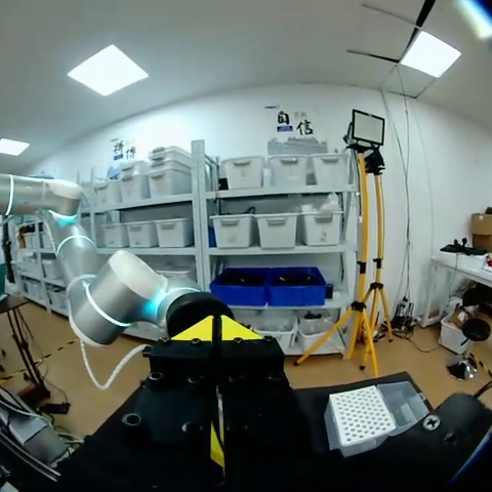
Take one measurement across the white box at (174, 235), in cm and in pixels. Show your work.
Real size: about 23.2 cm
Endpoints: (173, 218), (175, 247)
Size in pixels = sqrt((175 - 173)^2 + (247 - 218)^2) = 29 px
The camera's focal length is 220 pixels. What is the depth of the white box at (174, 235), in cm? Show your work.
Distance from the camera = focal length * real size / size in pixels = 220 * 23.2 / 29 = 176.0 cm
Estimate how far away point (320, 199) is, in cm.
168.8
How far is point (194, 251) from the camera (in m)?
1.644
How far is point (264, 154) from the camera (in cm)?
194.8
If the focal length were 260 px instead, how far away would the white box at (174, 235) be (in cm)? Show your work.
Distance from the camera = focal length * real size / size in pixels = 260 * 23.2 / 29 = 208.0 cm
